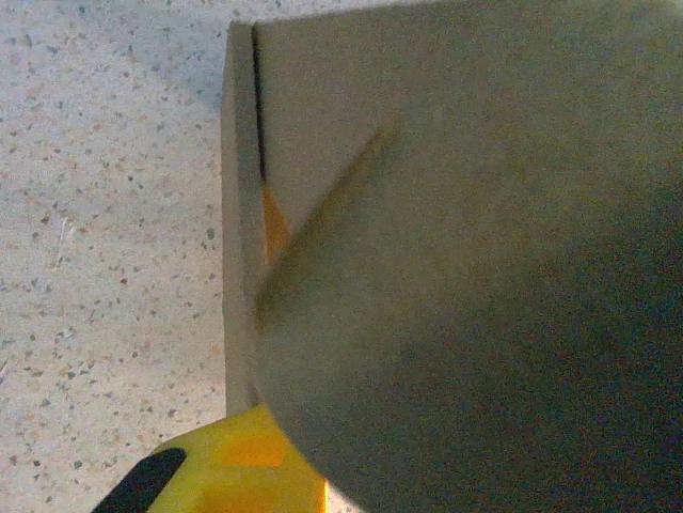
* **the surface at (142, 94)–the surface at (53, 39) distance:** 4.2 centimetres
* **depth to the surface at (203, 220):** 18.9 centimetres
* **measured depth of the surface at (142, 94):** 19.2 centimetres
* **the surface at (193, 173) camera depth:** 19.3 centimetres
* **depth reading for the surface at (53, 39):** 18.2 centimetres
